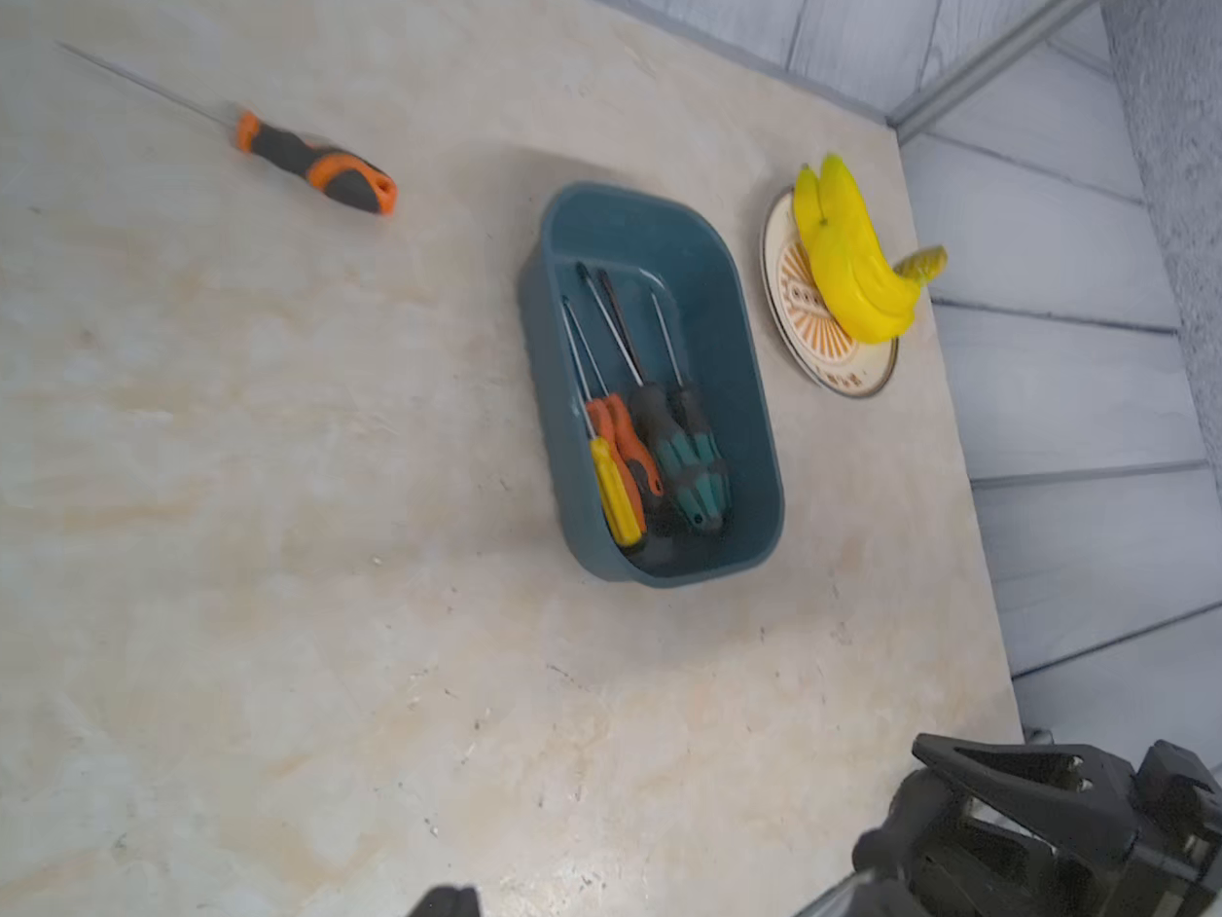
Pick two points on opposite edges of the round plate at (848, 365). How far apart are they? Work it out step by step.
Real size ≈ 18.7 cm
Edge pixels: (763, 231), (876, 393)
Apparent size = √((876 − 763)² + (393 − 231)²) = 198 px
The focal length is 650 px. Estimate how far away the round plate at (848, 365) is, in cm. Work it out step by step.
Depth = focal length × real size / apparent size = 650 × 18.7 / 198 = 61.4 cm
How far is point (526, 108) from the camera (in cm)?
46.9
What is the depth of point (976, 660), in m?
0.715
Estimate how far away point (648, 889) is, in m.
0.432
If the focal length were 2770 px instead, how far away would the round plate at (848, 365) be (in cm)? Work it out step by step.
Depth = focal length × real size / apparent size = 2770 × 18.7 / 198 = 261.6 cm
